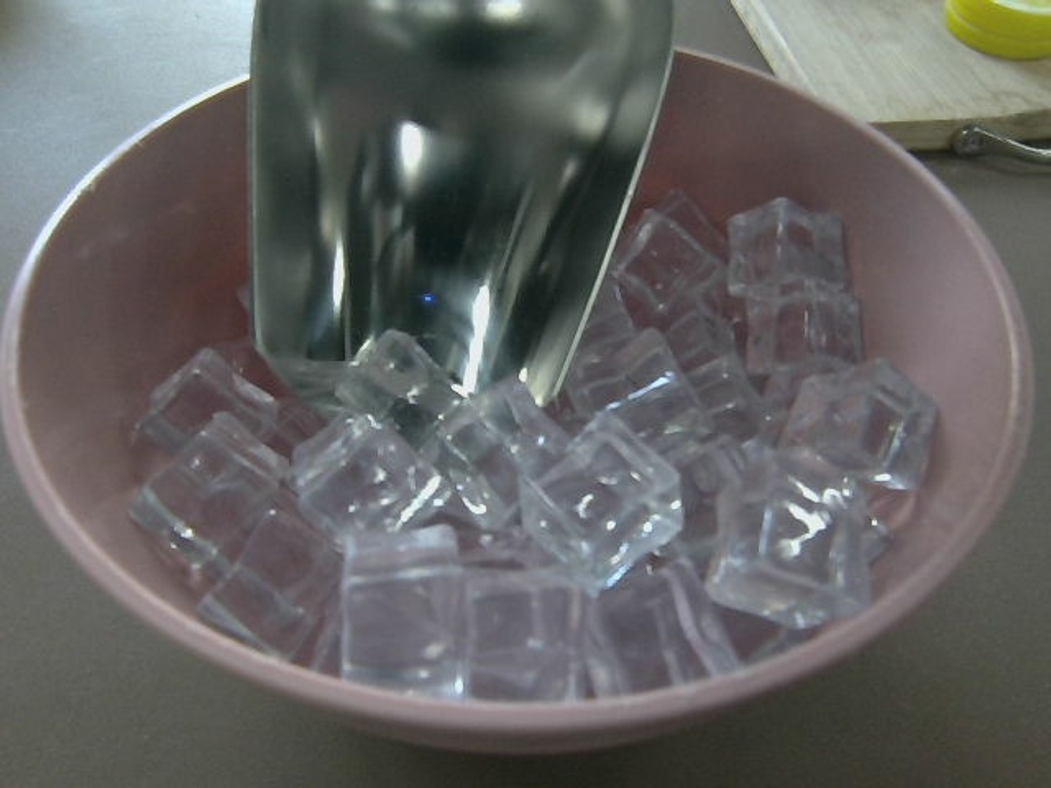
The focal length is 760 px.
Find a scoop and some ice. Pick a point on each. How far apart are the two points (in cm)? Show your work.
Scoop: pixel (447, 148), depth ≈ 18.4 cm
Ice: pixel (862, 417), depth ≈ 16.3 cm
Offset in the image plane ≈ 11.1 cm
Depth offset = 18.4 − 16.3 = 2.1 cm
Straight-line distance = √(offset in the image plane² + depth offset²) = √(11.1² + 2.1²) = 11.3 cm
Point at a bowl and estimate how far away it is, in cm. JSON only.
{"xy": [133, 274], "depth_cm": 19.1}
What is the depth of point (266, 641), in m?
0.151
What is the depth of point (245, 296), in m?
0.215
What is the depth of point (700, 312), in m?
0.208
